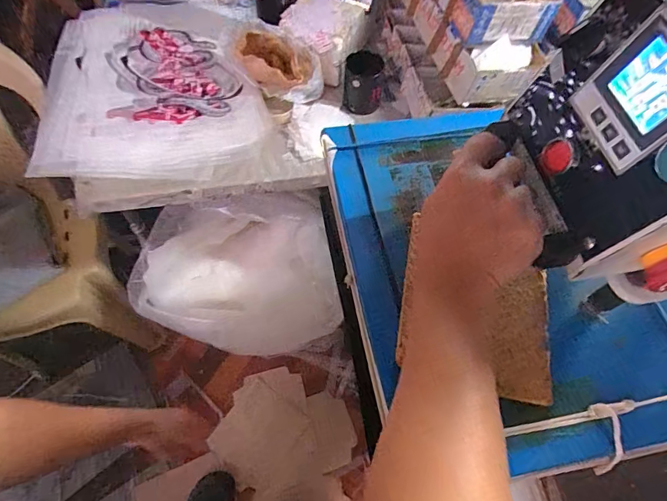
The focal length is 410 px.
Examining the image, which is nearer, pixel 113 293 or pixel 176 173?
pixel 176 173

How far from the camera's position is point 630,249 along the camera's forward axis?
27.0 cm

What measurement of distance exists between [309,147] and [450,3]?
356 millimetres

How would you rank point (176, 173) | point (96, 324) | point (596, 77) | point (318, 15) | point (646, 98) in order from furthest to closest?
point (96, 324) → point (318, 15) → point (176, 173) → point (596, 77) → point (646, 98)

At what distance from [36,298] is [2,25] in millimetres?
1630

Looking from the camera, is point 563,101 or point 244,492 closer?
point 563,101

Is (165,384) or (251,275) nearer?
(251,275)

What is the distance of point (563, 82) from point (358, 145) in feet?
0.75

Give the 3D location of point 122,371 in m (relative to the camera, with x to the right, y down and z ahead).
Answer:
(-0.726, 0.415, 1.393)

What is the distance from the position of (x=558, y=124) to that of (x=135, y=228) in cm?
88.0

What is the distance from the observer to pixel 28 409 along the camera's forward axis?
45.1cm

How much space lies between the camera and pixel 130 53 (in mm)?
941

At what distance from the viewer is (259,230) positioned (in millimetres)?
1091

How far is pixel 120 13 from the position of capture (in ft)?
3.14

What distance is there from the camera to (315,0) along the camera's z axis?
863 mm

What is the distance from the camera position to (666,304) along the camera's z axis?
397 millimetres

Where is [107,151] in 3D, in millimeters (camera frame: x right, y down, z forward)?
(-454, -199, 813)

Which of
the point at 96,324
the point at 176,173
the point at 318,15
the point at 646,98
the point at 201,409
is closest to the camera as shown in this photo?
the point at 646,98

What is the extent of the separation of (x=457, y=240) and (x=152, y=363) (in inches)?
47.31

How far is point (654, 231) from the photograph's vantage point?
0.25 metres

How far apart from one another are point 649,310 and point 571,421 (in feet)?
0.47

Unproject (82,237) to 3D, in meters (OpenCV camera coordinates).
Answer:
(-0.695, -0.035, 1.124)

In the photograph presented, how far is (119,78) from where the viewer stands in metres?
0.90
